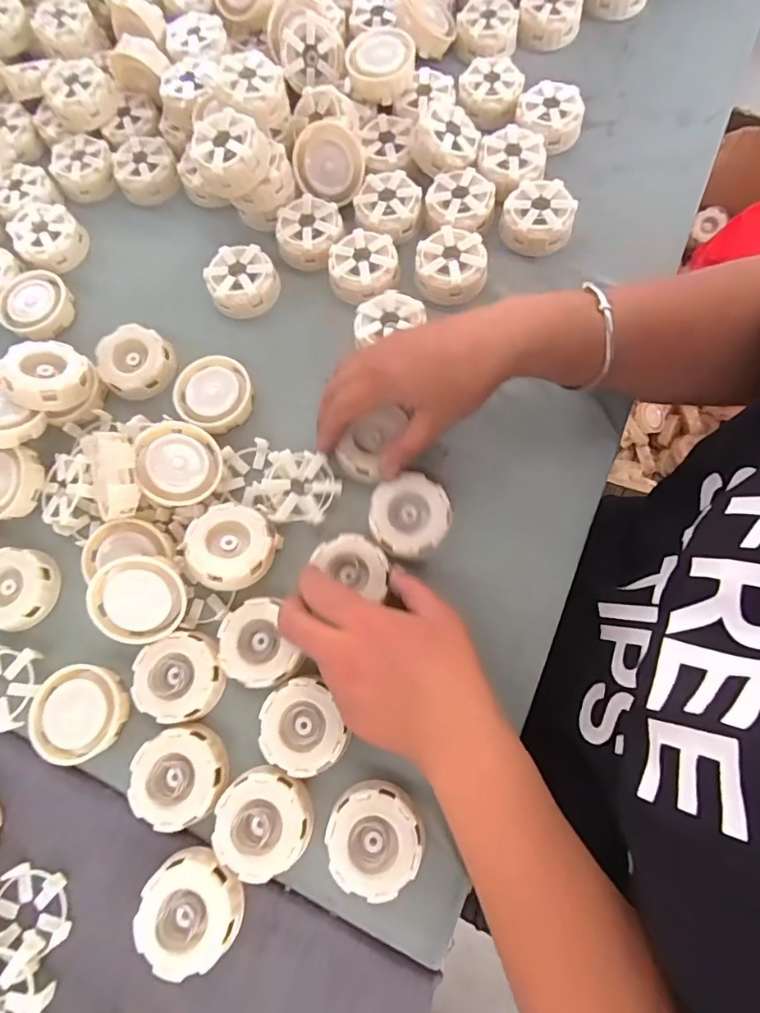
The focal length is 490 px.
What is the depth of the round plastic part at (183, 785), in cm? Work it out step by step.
Endpoints: (176, 726), (176, 832)
Actual size ≈ 7.2 cm
Size in the image = 832 − 726 = 106 px
Depth = focal length × actual size / size in the image = 490 × 7.2 / 106 = 33.3 cm
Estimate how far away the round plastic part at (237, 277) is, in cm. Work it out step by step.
Endpoints: (204, 281), (280, 281)
Actual size ≈ 6.9 cm
Size in the image = 280 − 204 = 76 px
Depth = focal length × actual size / size in the image = 490 × 6.9 / 76 = 44.5 cm
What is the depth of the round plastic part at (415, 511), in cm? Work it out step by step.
Endpoints: (410, 471), (410, 561)
Actual size ≈ 6.8 cm
Size in the image = 561 − 471 = 90 px
Depth = focal length × actual size / size in the image = 490 × 6.8 / 90 = 37.0 cm
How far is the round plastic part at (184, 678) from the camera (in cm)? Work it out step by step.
Endpoints: (132, 678), (226, 678)
Actual size ≈ 6.6 cm
Size in the image = 226 − 132 = 94 px
Depth = focal length × actual size / size in the image = 490 × 6.6 / 94 = 34.4 cm
